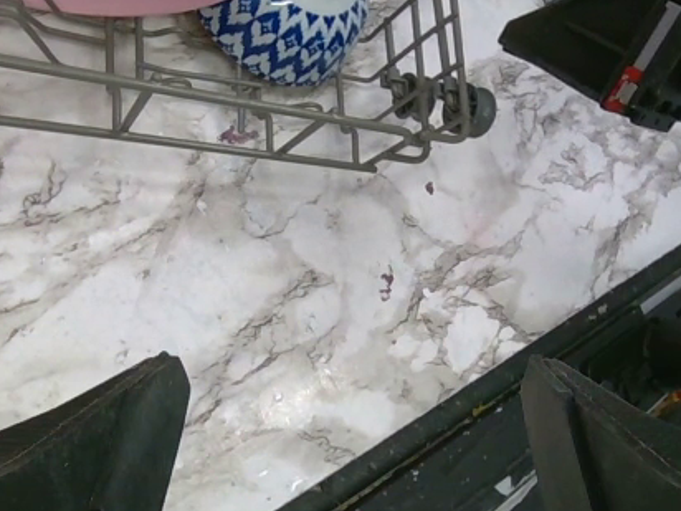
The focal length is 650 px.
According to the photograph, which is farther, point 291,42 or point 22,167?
point 291,42

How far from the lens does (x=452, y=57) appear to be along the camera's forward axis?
51.3cm

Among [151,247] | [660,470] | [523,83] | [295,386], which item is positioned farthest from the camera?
[523,83]

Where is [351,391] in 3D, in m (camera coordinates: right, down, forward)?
(0.007, 0.085, 0.403)

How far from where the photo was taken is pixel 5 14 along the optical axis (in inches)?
12.96

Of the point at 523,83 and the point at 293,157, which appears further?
the point at 523,83

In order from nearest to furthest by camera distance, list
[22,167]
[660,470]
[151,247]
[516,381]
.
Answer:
[660,470]
[22,167]
[151,247]
[516,381]

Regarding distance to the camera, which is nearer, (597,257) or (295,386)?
(295,386)

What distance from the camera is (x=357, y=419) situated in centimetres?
40.3

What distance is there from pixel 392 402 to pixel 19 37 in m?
0.294

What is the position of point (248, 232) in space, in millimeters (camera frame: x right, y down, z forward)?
(-53, -13, 387)

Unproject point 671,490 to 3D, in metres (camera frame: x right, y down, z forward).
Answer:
(0.039, 0.028, 0.072)

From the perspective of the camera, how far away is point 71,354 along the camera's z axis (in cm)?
32.5

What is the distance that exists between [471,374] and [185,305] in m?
0.213

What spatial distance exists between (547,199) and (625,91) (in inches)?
10.37

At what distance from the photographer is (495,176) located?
1.663ft

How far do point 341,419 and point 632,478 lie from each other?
0.323m

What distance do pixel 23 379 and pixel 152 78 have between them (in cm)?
17.4

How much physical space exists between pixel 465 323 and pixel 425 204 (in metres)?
0.090

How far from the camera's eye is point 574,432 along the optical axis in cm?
11.0

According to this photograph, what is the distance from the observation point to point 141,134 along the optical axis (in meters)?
0.361

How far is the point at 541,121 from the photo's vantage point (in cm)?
54.9

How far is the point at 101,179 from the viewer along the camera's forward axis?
348mm
